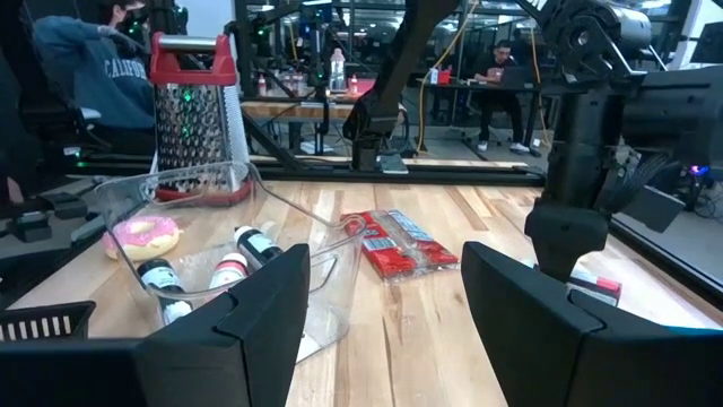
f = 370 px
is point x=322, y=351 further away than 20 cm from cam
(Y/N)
Y
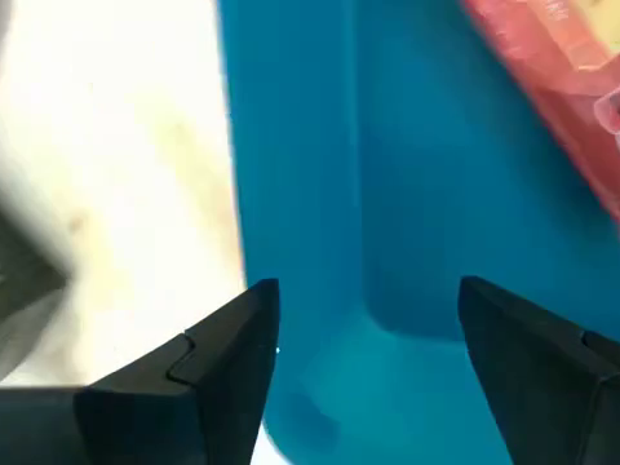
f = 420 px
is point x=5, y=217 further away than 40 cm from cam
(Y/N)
N
